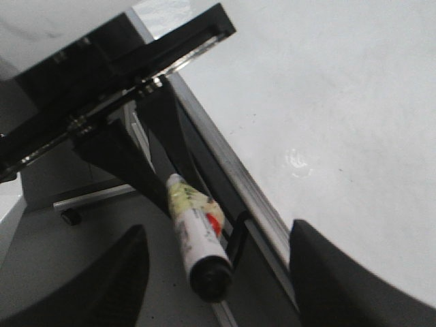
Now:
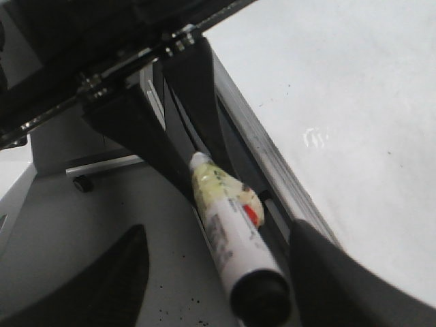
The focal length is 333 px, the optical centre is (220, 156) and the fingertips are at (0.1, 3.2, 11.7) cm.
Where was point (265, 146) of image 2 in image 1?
[237, 169]
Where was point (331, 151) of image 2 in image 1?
[293, 171]
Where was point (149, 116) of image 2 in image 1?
[128, 146]
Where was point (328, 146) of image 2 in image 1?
[290, 167]
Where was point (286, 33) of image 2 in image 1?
[249, 69]
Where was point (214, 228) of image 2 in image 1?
[180, 231]
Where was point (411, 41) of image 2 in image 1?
[351, 74]
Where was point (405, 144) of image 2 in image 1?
[353, 162]
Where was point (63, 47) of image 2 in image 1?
[52, 98]
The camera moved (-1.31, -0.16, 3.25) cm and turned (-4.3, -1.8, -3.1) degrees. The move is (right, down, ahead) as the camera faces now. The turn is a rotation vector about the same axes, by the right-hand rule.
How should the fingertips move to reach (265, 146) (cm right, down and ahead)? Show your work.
Same point in image 1: (237, 169)
Lens distortion: small
Without the rotation = (237, 169) rotated by (4.3, 1.8, 3.1) degrees = (247, 145)
Disparity in x = 247 - 265 = -18 px
Pixels from centre = 247 - 220 = 27 px
Depth = (focal length * move right - pixels from centre * move ahead) / disparity = (333 * (-1.31) - 27 * 3.25) / (-18) = (-436.23 - 87.75) / (-18) = -523.98 / (-18) = 29.1 cm
Right of the camera = (x - centre x) * depth / focal length = (265 - 220) * 29.1 / 333 = 3.9 cm
Down from the camera = (y - centre y) * depth / focal length = (146 - 156) * 29.1 / 333 = -0.9 cm
From the fingertips = (right, down, depth) - fingertips = (3.9, -0.9, 29.1) - (0.1, 3.2, 11.7) = (3.8, -4.1, 17.4) cm
If I closed now, would that point be between the fingertips? no
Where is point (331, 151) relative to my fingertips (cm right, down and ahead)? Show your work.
Same point in image 1: (293, 171)
Lens distortion: small
Without the rotation = (293, 171) rotated by (4.3, 1.8, 3.1) degrees = (304, 150)
Disparity in x = 304 - 331 = -27 px
Pixels from centre = 304 - 220 = 84 px
Depth = (focal length * move right - pixels from centre * move ahead) / disparity = (333 * (-1.31) - 84 * 3.25) / (-27) = (-436.23 - 273) / (-27) = -709.23 / (-27) = 26.3 cm
Right of the camera = (x - centre x) * depth / focal length = (331 - 220) * 26.3 / 333 = 8.8 cm
Down from the camera = (y - centre y) * depth / focal length = (151 - 156) * 26.3 / 333 = -0.4 cm
From the fingertips = (right, down, depth) - fingertips = (8.8, -0.4, 26.3) - (0.1, 3.2, 11.7) = (8.7, -3.6, 14.6) cm
If I closed now, would that point be between the fingertips? no
